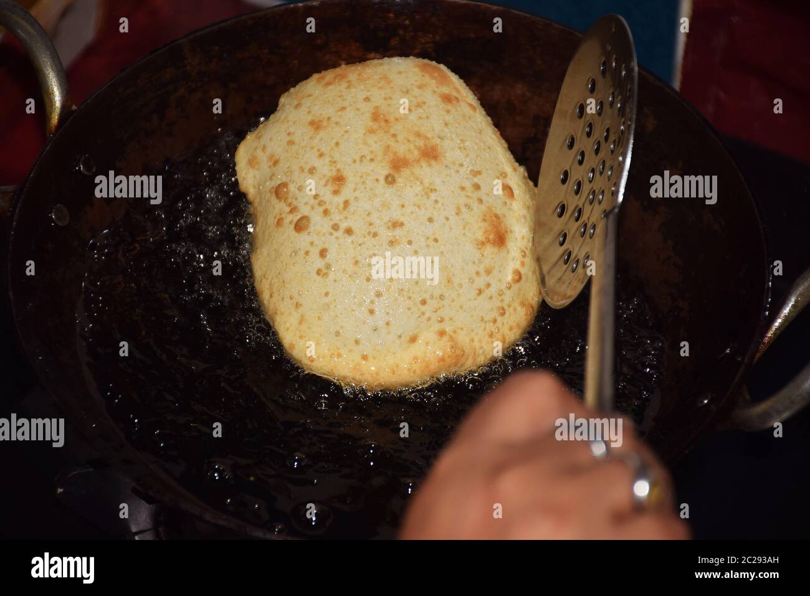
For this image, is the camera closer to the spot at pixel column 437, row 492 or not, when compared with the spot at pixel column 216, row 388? yes
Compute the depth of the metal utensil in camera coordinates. 52.9 cm
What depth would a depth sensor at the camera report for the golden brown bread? 57.2 cm
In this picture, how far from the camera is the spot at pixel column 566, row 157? 56.3 cm
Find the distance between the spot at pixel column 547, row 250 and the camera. 58.2 cm
